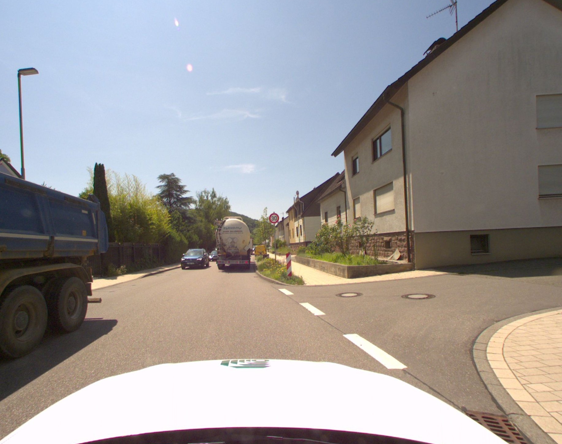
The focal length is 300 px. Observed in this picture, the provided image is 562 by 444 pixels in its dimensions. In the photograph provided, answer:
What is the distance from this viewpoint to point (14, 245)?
3771 millimetres

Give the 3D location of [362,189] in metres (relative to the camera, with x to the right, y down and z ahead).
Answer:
(4.61, -1.84, 18.47)

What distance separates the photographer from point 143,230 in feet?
72.0

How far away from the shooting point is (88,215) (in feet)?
19.7

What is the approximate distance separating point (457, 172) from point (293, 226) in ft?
121

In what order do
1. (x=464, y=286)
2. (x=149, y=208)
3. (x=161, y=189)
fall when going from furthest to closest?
(x=161, y=189) → (x=149, y=208) → (x=464, y=286)

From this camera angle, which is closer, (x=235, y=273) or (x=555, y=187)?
(x=555, y=187)

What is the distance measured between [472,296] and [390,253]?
24.5 feet

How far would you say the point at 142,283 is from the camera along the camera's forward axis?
1383 centimetres

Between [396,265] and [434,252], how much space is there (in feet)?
5.02

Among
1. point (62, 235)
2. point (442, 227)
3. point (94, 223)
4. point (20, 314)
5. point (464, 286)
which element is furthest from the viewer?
point (442, 227)

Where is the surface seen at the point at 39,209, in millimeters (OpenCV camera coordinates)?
(-3975, -212, 4429)

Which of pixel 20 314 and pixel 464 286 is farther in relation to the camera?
pixel 464 286

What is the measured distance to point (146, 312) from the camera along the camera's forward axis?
6860mm

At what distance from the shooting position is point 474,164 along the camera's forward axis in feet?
43.4

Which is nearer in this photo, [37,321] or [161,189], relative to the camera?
[37,321]

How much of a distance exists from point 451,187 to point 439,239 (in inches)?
82.0

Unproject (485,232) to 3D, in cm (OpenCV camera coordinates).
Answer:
(799, 46, 1310)

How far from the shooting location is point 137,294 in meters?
9.82

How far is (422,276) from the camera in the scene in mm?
11569

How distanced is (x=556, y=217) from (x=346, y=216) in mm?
10614

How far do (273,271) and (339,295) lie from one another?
299 inches

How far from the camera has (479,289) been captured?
8.31 m
